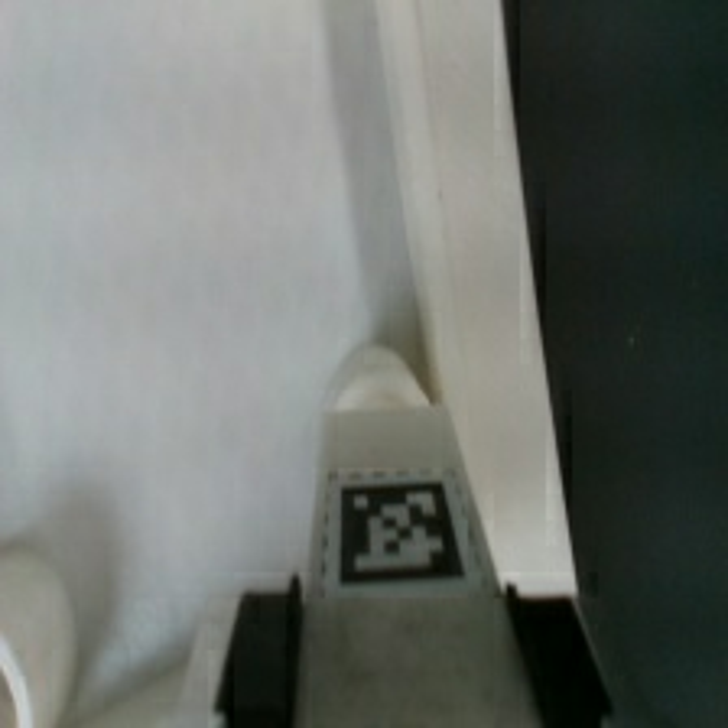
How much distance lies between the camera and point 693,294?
0.545ft

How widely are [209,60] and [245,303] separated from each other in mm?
41

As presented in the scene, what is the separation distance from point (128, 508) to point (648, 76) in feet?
0.579

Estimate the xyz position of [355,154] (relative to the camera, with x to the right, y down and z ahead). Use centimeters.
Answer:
(-0.4, -3.4, 15.3)

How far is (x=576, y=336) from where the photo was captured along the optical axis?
164 mm

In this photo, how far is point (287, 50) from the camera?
5.89 inches

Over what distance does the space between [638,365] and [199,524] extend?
14.2 cm

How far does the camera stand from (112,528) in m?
0.156

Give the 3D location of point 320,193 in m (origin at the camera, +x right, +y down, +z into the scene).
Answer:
(-0.015, -0.028, 0.153)

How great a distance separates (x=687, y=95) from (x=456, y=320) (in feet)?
0.302

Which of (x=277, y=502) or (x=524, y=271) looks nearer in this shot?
(x=524, y=271)

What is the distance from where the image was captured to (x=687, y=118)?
0.162 metres

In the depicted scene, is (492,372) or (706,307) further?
(706,307)

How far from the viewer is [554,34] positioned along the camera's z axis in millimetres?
157

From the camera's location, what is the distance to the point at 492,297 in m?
0.133

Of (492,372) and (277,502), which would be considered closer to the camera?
(492,372)

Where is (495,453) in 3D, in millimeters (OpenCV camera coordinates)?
(33, 14, 136)

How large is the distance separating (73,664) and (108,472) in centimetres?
3.3

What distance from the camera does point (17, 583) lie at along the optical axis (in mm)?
147

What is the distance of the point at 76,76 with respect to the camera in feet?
0.481

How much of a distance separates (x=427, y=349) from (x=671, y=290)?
8.0 cm
